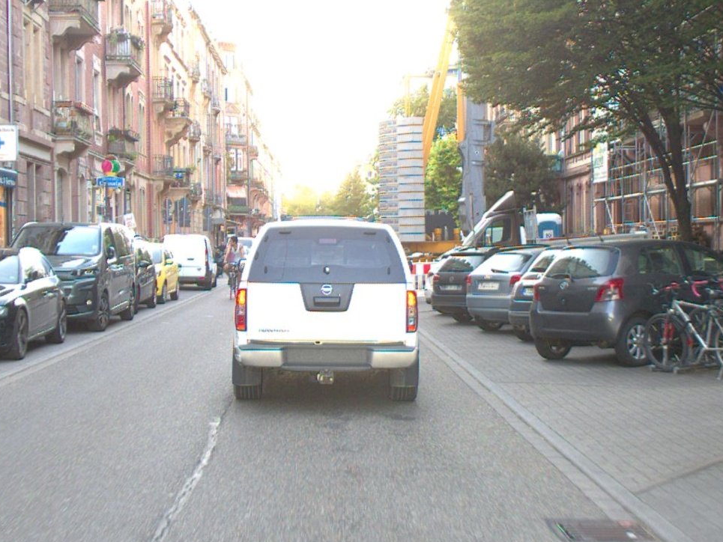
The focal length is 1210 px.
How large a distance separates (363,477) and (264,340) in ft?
10.4

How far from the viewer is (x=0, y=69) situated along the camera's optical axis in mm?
29869

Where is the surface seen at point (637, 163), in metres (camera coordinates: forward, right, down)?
(46.03, 10.51, -3.91)

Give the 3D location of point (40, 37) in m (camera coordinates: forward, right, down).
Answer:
(33.98, -9.07, -6.29)

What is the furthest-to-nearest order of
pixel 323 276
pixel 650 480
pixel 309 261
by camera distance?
pixel 309 261, pixel 323 276, pixel 650 480

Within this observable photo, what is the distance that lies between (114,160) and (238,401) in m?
31.5

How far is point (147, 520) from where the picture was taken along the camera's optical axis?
6886mm

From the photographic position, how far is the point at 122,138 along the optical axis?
47.4 m

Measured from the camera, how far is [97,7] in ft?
125

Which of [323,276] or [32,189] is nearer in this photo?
[323,276]

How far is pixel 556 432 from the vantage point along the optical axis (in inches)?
399

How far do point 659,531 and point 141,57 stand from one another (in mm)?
43176

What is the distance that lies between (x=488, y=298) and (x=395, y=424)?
34.7 ft

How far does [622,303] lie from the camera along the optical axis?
14.9 metres

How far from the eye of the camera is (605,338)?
15.1m

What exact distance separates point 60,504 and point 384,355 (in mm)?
4413

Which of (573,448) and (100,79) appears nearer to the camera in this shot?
(573,448)

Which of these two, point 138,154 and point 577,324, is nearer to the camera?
point 577,324

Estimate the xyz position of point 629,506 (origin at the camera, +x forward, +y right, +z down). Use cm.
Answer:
(735, 162, 136)

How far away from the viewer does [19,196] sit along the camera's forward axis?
31189mm

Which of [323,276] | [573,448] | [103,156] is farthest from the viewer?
[103,156]

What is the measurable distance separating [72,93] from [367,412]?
97.3 feet

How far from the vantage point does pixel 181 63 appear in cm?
7088
